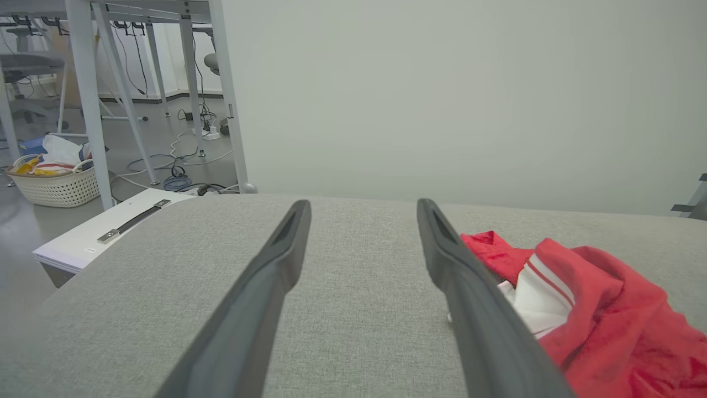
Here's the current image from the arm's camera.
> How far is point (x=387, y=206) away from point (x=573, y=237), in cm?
I get 26.9 cm.
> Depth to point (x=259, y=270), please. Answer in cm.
Point (x=259, y=270) sits about 7.1 cm away.
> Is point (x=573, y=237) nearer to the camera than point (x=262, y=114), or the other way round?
Point (x=573, y=237) sits closer.
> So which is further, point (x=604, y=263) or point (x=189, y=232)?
Point (x=189, y=232) is the farther one.
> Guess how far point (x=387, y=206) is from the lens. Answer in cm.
The camera is 44.5 cm from point (x=387, y=206).
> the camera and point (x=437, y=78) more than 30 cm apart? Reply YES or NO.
YES
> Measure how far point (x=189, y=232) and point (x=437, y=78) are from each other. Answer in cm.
The distance is about 53.0 cm.
